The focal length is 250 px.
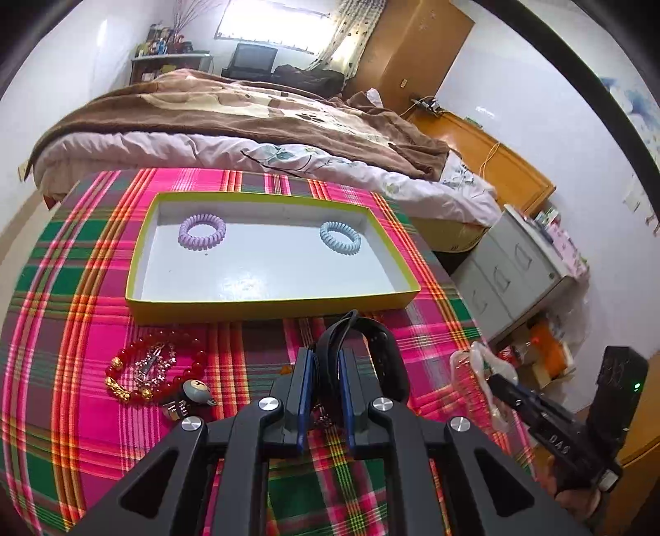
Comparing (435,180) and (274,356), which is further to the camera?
(435,180)

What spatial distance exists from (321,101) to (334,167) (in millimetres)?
1431

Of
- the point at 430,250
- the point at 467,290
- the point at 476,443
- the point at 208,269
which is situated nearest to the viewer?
the point at 476,443

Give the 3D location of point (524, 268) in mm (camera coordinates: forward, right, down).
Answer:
(786, 791, -80)

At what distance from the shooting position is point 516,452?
20.0cm

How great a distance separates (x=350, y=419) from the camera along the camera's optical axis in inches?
2.78

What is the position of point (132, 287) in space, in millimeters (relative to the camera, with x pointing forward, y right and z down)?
(156, -152, -1)

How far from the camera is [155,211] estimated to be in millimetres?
222

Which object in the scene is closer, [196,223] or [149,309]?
[149,309]

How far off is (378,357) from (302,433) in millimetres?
82

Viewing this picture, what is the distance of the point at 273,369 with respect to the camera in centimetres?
19.1

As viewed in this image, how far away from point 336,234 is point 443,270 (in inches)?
7.38

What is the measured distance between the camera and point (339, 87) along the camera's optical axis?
1.977 m

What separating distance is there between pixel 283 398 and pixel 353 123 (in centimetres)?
154.5

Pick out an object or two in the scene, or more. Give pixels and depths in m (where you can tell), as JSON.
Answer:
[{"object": "blue coil hair tie", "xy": [340, 237]}, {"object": "red bead bracelet", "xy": [124, 367]}, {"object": "purple coil hair tie", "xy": [203, 230]}, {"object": "silver hair clip", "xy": [154, 363], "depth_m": 0.150}, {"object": "shallow yellow-rimmed box", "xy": [264, 307], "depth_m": 0.196}, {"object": "black wristband", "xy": [382, 351], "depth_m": 0.140}]

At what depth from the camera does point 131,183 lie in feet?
0.858

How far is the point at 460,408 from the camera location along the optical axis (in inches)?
8.73

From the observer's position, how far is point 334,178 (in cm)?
65.7
